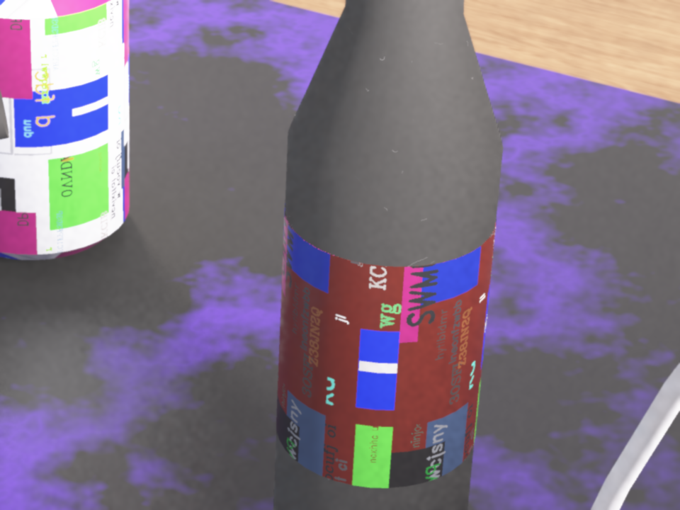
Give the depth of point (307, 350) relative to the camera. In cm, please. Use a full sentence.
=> The camera is separated from point (307, 350) by 60.3 cm.
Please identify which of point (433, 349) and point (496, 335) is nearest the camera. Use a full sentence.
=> Point (433, 349) and point (496, 335) differ in depth, and the closer of them is point (433, 349).
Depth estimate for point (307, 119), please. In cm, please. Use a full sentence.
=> From the lens, point (307, 119) is about 57.8 cm away.
